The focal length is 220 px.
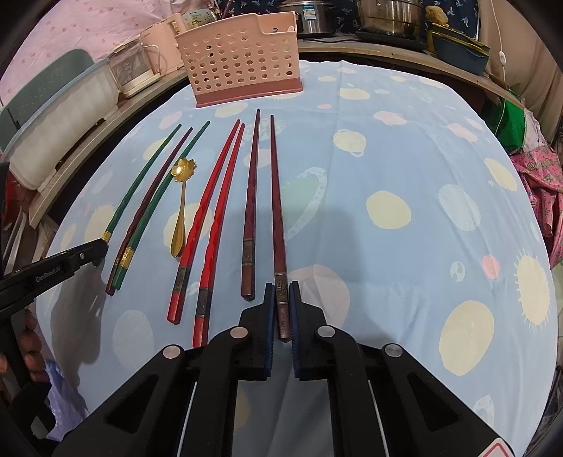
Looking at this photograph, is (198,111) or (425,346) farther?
(198,111)

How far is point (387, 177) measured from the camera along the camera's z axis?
161 mm

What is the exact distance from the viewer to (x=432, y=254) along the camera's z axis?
12.0cm

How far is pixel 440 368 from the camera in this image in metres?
0.082

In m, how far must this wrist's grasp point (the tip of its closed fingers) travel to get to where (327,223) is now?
0.056

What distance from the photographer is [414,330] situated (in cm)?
9.9

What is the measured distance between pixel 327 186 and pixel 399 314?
0.107 m

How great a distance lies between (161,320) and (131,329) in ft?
0.104

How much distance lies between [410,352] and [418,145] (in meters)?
0.194

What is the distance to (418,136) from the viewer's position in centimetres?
18.9

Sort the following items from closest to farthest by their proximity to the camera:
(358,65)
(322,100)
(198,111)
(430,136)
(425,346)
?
(425,346) < (430,136) < (322,100) < (198,111) < (358,65)

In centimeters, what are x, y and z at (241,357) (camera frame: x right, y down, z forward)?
(-1.4, 4.0, 6.3)

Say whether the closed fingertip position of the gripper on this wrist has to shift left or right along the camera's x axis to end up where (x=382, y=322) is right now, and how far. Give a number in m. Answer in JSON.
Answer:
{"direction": "right", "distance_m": 0.054}

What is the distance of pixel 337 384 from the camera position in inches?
1.89

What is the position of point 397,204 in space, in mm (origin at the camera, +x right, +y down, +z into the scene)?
(85, -24, 145)

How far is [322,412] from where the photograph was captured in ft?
0.279

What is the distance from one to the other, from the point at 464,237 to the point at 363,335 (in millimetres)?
106

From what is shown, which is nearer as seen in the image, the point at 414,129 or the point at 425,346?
the point at 425,346

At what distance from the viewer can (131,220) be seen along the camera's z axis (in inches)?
7.29

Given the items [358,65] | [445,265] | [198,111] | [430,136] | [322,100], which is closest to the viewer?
[445,265]

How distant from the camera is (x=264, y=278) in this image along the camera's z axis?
13.3 cm

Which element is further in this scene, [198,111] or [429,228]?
[198,111]

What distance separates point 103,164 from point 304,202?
0.394 meters

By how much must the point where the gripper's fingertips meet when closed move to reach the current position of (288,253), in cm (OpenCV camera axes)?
(0.3, -2.5, 1.0)

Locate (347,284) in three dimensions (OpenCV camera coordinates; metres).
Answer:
(0.038, 0.028, 0.122)

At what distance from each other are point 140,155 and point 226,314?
0.282m

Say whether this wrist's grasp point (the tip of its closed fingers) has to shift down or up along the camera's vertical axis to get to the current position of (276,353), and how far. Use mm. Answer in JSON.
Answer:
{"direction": "down", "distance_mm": 28}
